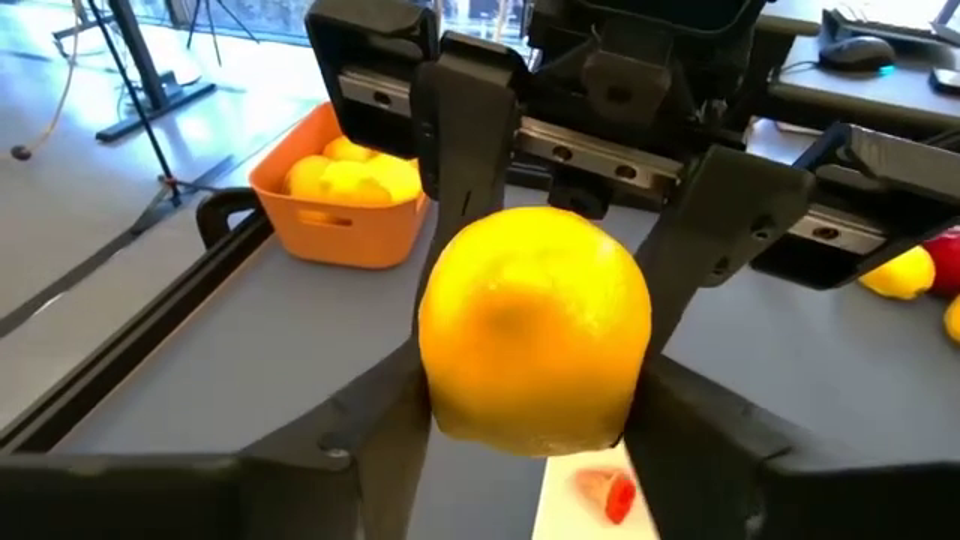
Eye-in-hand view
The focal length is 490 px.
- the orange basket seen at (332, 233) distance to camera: 41.6 cm
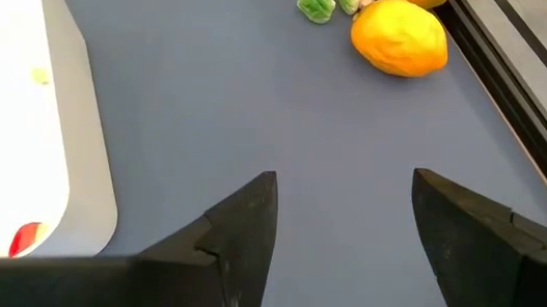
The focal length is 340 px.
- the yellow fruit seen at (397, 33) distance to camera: 24.6 cm
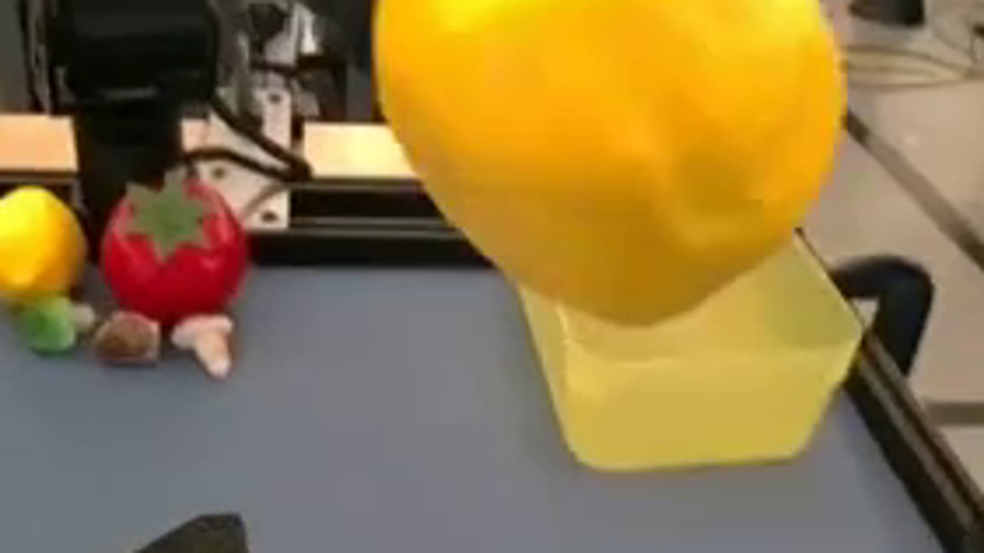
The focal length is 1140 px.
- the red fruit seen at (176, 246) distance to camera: 53.6 cm
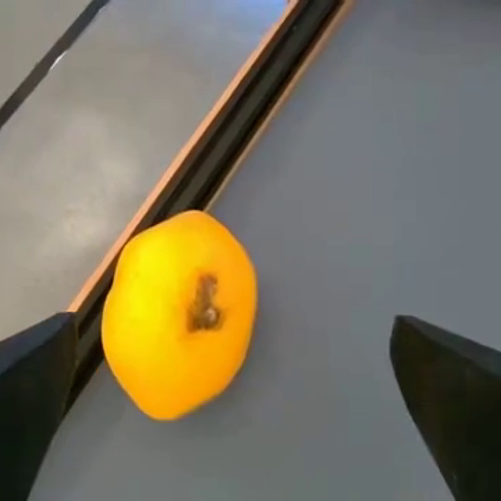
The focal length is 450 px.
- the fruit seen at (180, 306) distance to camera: 17.8 cm
